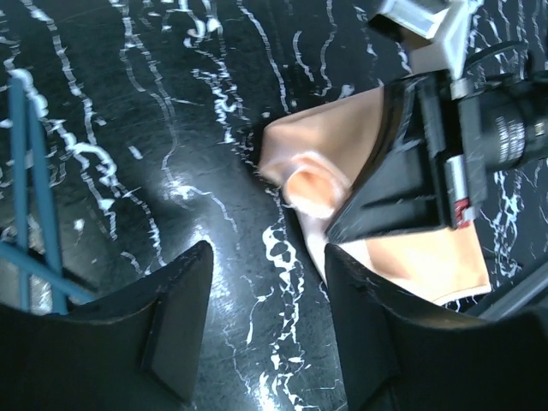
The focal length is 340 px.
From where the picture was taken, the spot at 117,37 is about 21.4 centimeters away.
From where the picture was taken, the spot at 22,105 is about 19.4 centimeters away.
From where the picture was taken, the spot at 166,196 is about 23.7 centimeters away.
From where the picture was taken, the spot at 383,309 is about 7.7 centimeters away.
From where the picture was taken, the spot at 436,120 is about 20.4 centimeters away.
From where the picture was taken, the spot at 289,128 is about 25.5 centimeters away.
